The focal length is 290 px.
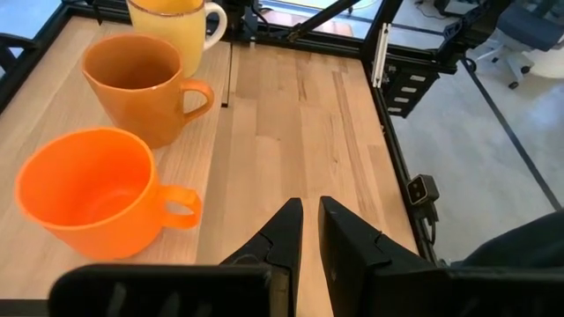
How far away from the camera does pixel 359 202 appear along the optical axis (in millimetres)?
525

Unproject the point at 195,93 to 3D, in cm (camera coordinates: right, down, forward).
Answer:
(-11.4, -8.7, 36.3)

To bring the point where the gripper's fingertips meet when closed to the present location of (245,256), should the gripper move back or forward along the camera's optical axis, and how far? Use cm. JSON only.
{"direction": "back", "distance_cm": 4.7}

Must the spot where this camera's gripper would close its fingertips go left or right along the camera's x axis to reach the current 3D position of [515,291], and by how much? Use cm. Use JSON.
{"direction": "right", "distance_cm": 1.9}

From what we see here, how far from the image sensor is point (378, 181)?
56.4 centimetres

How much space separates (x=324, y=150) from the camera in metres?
0.58

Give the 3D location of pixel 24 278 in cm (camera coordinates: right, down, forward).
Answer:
(-20.8, 9.4, 22.6)

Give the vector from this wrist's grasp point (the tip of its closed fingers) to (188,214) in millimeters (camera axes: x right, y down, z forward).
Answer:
(-103, 32, 165)

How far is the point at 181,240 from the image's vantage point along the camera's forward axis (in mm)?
268

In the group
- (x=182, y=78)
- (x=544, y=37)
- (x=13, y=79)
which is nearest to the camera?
(x=182, y=78)

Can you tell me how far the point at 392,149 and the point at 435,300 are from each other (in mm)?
624

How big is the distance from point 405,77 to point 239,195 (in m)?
0.64

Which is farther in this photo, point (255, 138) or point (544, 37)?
point (544, 37)

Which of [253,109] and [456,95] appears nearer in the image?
[253,109]

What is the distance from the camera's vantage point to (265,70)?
69.6 cm

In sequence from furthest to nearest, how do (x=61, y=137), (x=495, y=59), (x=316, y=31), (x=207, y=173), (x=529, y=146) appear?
1. (x=495, y=59)
2. (x=529, y=146)
3. (x=316, y=31)
4. (x=207, y=173)
5. (x=61, y=137)

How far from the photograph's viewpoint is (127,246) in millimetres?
228

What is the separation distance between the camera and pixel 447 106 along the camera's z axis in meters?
2.20

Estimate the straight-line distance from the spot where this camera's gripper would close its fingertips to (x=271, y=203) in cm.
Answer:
38.5

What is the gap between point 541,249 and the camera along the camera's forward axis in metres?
0.71

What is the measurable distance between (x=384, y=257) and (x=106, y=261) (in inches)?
10.05

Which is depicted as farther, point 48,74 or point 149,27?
point 48,74

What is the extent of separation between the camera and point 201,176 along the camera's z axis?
0.33 meters

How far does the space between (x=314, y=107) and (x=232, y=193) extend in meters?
0.29

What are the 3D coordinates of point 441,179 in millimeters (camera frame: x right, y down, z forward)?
(953, 107, 1727)

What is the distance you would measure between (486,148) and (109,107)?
7.698 feet

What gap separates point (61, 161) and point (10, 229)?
0.10 metres
